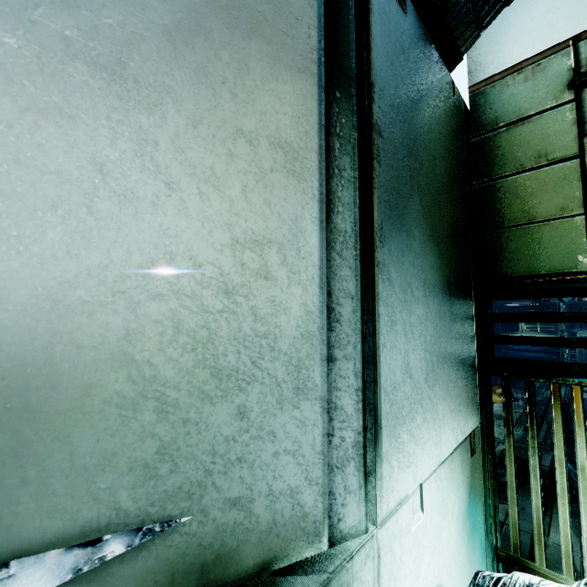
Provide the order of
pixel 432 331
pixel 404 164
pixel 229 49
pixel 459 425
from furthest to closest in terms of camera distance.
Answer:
1. pixel 459 425
2. pixel 432 331
3. pixel 404 164
4. pixel 229 49

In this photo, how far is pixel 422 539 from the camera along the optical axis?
143cm

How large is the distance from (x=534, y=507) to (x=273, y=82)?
3.31 meters

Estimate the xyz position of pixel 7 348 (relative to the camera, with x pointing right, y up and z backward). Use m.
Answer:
(-0.69, -0.13, -0.71)

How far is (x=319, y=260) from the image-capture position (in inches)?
43.9

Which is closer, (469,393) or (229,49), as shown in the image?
(229,49)

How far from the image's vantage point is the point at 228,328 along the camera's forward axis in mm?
946

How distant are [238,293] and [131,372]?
380 millimetres

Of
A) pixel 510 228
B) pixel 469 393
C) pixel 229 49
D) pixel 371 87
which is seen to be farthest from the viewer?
pixel 510 228

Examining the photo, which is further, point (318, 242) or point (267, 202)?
point (318, 242)

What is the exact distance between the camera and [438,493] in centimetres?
161

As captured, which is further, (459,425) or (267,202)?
(459,425)

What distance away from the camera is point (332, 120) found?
1.19 m

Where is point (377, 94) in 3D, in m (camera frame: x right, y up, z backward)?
(0.39, 0.92, -1.36)

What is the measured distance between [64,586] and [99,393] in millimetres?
460

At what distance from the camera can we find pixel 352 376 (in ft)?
3.74

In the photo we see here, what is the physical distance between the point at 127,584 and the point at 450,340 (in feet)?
6.25

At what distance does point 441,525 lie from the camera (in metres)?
1.61

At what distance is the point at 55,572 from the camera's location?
2.18 feet

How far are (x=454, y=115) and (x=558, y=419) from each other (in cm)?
244

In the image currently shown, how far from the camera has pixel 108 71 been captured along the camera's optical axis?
0.85 meters

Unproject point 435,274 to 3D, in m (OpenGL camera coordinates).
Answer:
(0.86, 0.11, -1.77)

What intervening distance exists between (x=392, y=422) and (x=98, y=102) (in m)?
1.55
